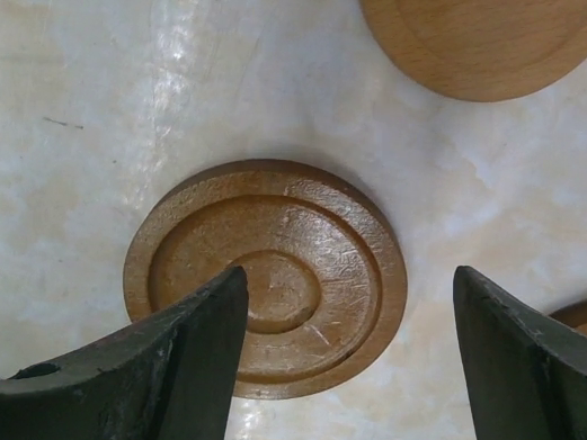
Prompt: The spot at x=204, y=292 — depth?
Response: Approximately 4.8 inches.

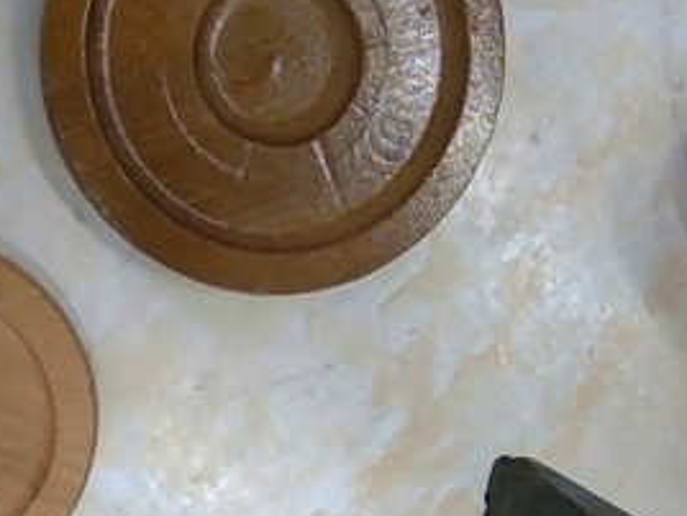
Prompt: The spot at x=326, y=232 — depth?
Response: Approximately 10.6 inches.

